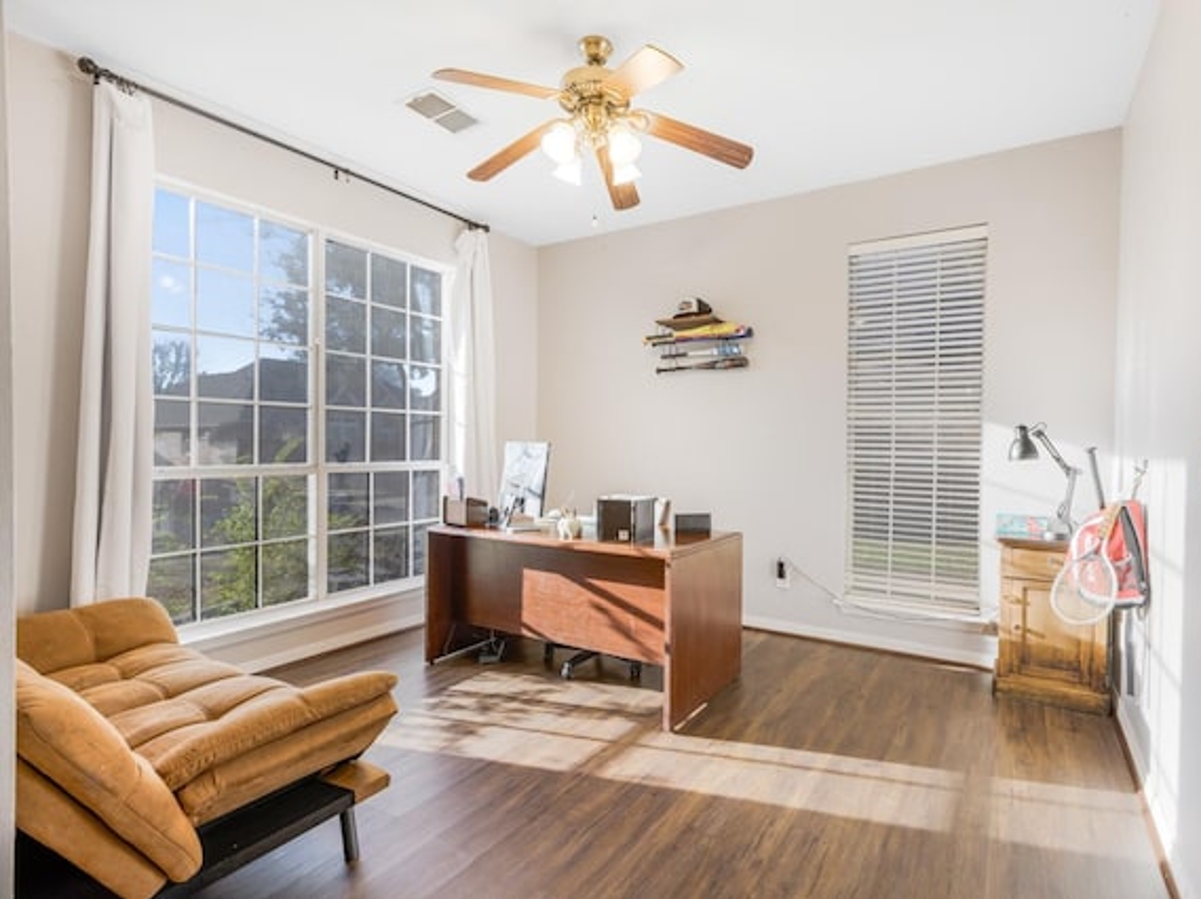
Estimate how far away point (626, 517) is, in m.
2.90
